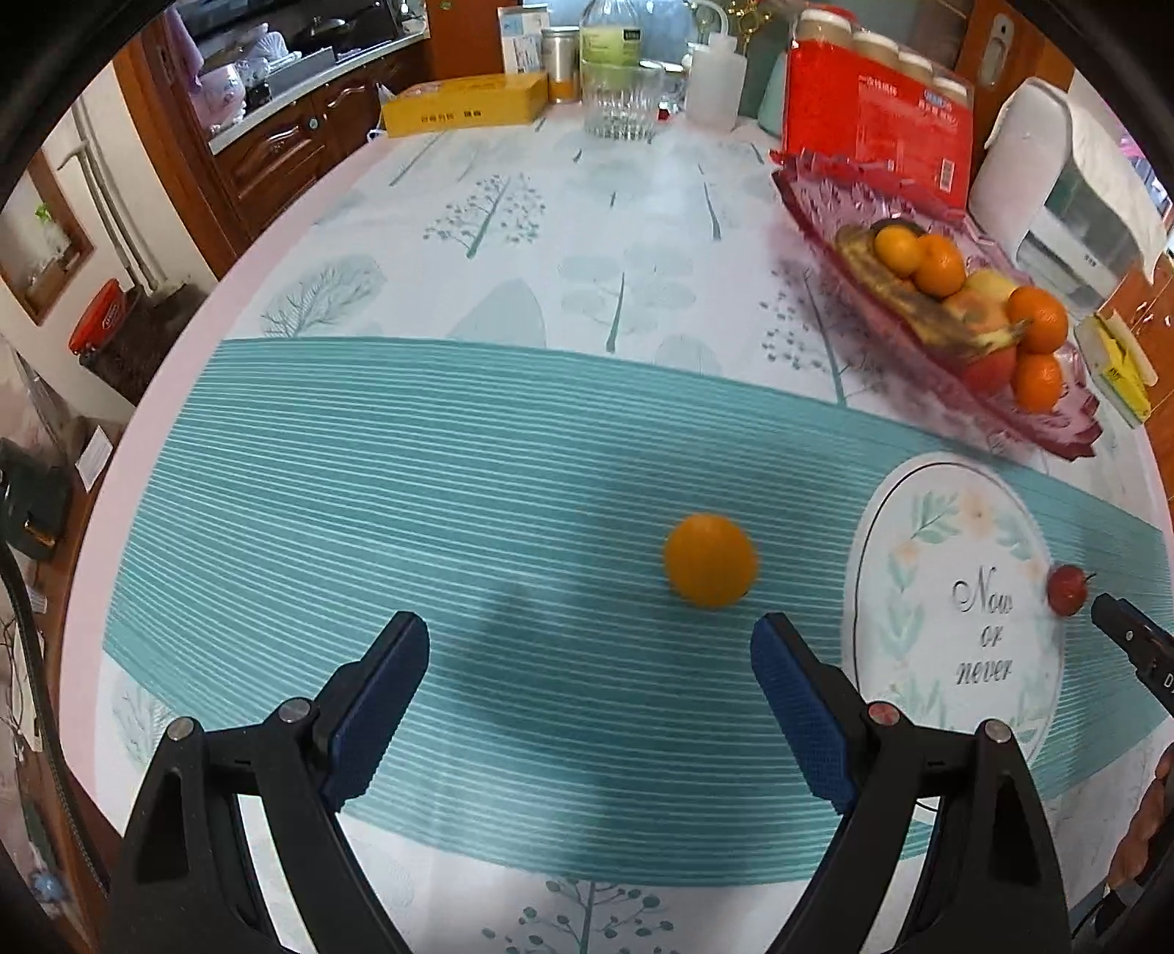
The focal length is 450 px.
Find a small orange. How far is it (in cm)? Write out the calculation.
Position in the image: (711, 561)
Edges: (677, 593), (741, 529)
Apparent span = √((741 - 677)² + (593 - 529)²) = 91 px
True span ≈ 3.2 cm
Depth = focal length · true span / apparent span = 450 · 3.2 / 91 = 15.8 cm
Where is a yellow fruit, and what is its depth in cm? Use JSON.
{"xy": [899, 249], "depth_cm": 18.0}
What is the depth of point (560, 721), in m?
0.150
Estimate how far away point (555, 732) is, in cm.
14.8
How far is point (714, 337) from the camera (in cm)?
22.5
